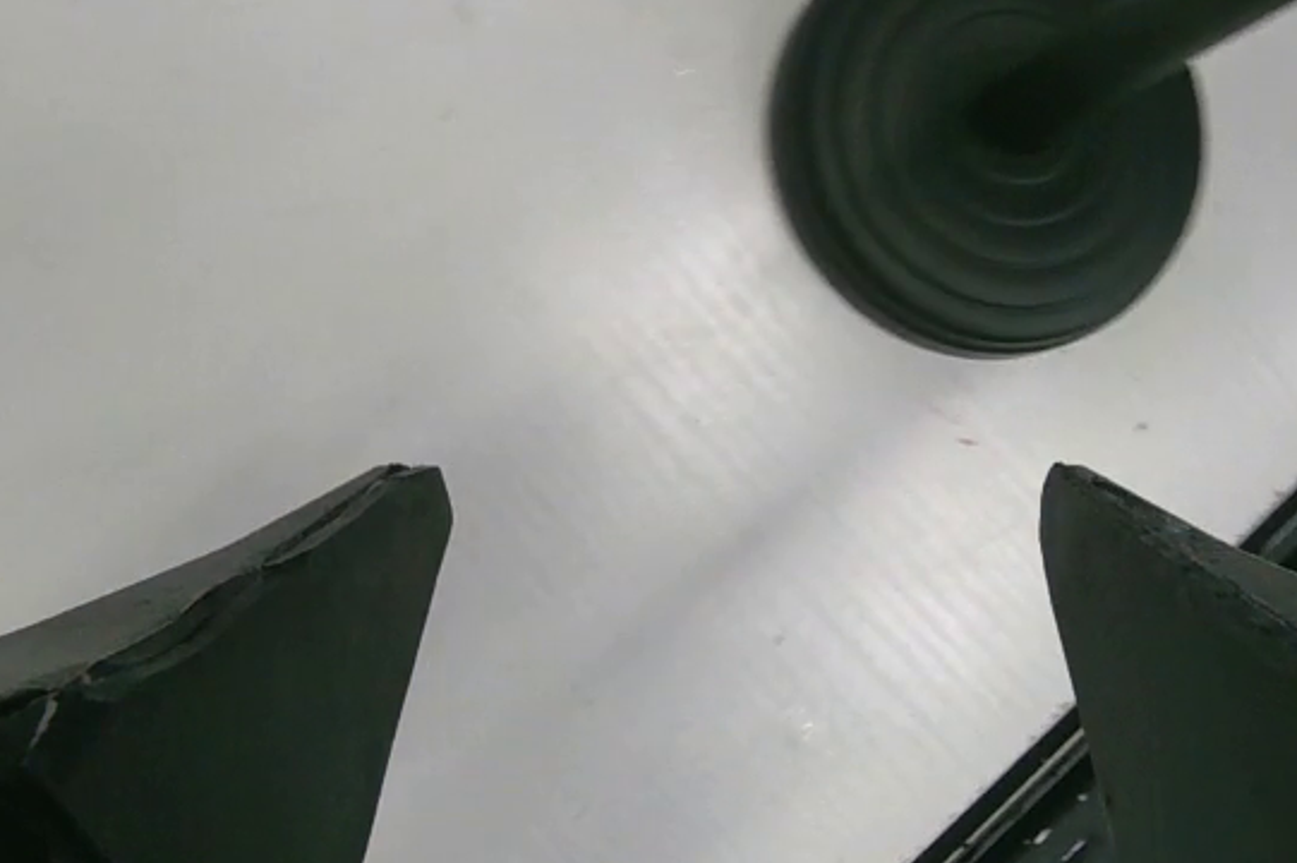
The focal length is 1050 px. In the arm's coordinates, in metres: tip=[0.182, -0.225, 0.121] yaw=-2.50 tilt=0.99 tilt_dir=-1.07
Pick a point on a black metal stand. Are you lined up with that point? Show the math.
Black metal stand: at (984, 118)
Going straight down, the gripper lands at: (656, 481)
Offset right in the picture ≈ 0.077 m
Offset up in the picture ≈ 0.088 m
Picture right, in the arm's axes = (cos(yaw), sin(yaw)) = (cos(-2.50), sin(-2.50)) = (-0.801, -0.598)
Picture up, in the arm's axes = (-sin(yaw), cos(yaw)) = (0.598, -0.801)
Move = offset right * picture right + offset up * picture up = 0.077 * (-0.801, -0.598) + 0.088 * (0.598, -0.801) = (-0.009, -0.117) m
Goal = tip + move = (0.182, -0.225) + (-0.009, -0.117) = (0.173, -0.342) m
Length of the move = sqrt((-0.009)^2 + (-0.117)^2) = 0.117 m
Lined up (within 0.02 m)? 0.117 >= 0.02, so no
